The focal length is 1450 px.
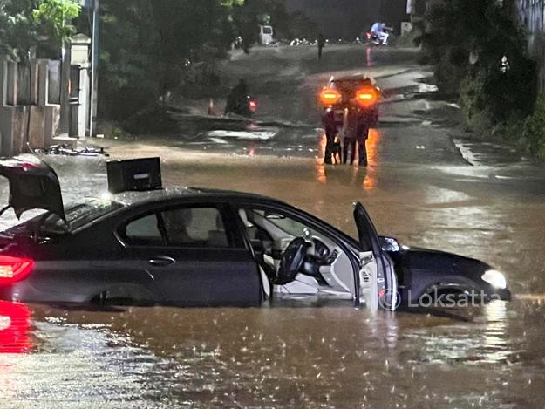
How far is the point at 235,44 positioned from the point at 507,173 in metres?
42.4

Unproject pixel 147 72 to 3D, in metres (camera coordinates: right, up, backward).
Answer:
(-4.21, 4.44, -48.97)

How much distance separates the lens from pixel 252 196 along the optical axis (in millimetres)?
11531

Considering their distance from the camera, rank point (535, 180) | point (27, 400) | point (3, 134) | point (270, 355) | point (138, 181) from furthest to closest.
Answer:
point (3, 134) > point (535, 180) > point (138, 181) > point (270, 355) > point (27, 400)

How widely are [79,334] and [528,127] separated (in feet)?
94.7

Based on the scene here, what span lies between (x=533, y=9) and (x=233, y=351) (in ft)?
121

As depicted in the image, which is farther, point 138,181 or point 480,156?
point 480,156

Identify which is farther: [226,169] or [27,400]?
[226,169]

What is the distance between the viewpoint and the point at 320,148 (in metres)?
38.6

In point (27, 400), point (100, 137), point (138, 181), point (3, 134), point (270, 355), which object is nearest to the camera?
point (27, 400)

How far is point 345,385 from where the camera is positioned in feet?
30.4

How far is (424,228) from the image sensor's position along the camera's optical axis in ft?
62.8

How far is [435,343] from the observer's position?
35.5ft

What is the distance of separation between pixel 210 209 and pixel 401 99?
168ft

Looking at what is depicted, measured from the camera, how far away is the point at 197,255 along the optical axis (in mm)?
11316

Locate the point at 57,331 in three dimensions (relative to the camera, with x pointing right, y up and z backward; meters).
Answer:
(-1.58, -0.94, -10.66)

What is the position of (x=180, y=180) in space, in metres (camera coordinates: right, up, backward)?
(-1.65, 0.42, -26.09)

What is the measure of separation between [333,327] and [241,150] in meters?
26.2

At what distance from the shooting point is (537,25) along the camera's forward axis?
44.7 meters

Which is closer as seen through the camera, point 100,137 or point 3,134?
point 3,134

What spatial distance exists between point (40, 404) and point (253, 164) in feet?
76.4

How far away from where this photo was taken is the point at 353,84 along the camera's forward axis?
38086mm

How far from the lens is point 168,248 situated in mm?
11237
